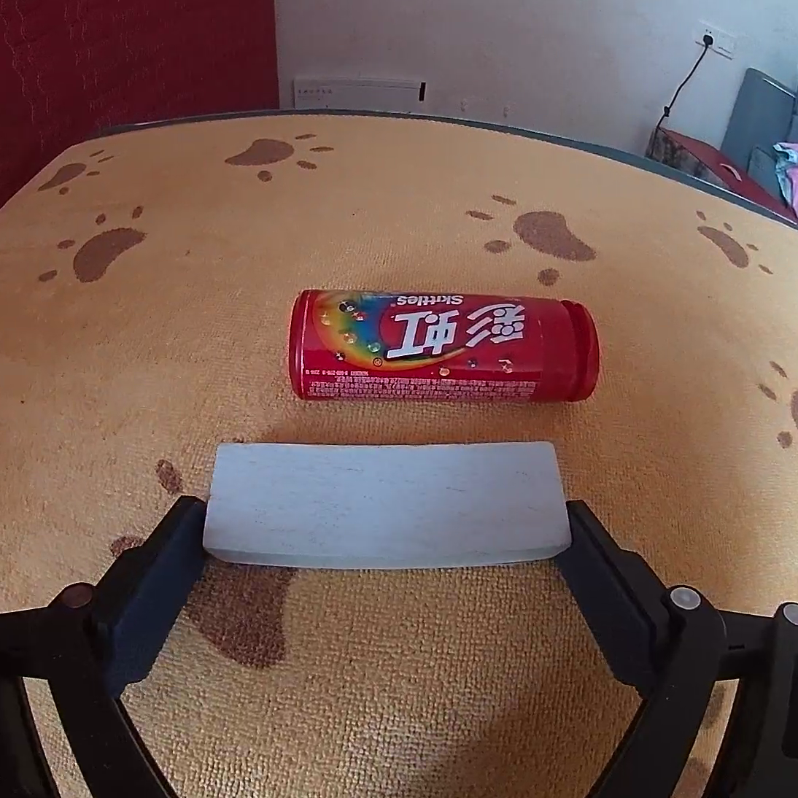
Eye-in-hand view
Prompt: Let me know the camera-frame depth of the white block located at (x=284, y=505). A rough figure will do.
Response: 10 centimetres

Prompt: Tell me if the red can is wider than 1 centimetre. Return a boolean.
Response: true

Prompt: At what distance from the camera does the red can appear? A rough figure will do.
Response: 12 centimetres

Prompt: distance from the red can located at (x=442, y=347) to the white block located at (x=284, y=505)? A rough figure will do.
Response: 6 centimetres

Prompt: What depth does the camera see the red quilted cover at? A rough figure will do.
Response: 34 centimetres

